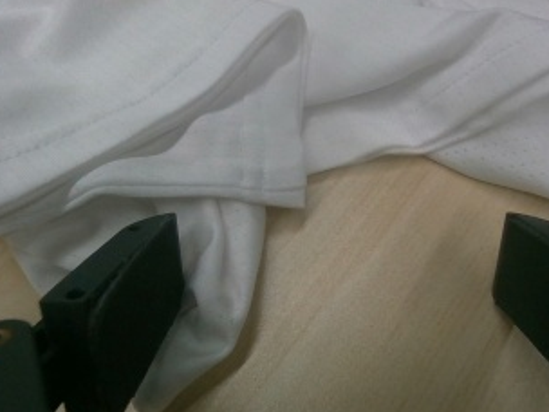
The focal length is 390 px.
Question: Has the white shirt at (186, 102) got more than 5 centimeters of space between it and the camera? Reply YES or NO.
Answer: YES.

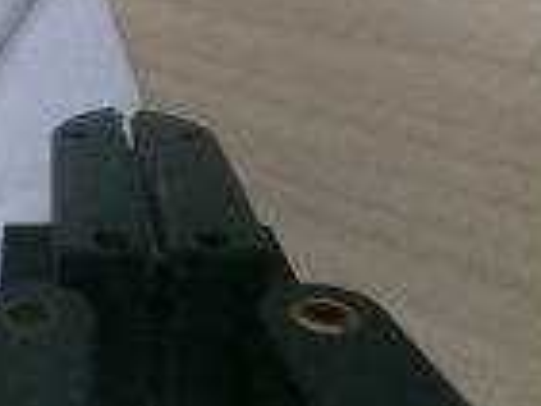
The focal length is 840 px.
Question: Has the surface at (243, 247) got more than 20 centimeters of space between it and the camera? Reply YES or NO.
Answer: NO.

